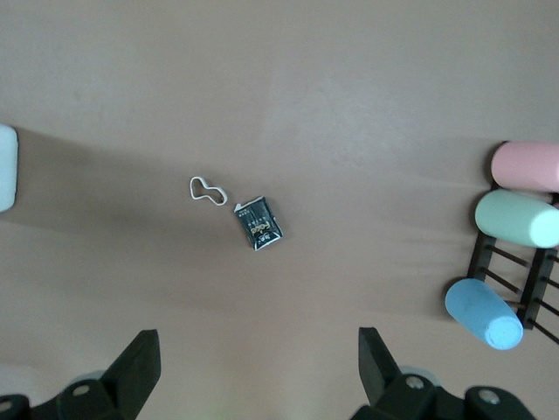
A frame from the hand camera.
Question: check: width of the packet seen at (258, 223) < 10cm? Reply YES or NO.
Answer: YES.

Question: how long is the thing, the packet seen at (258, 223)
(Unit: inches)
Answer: Around 3.0in, longest side.

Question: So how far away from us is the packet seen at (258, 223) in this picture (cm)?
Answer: 54.1cm, roughly.

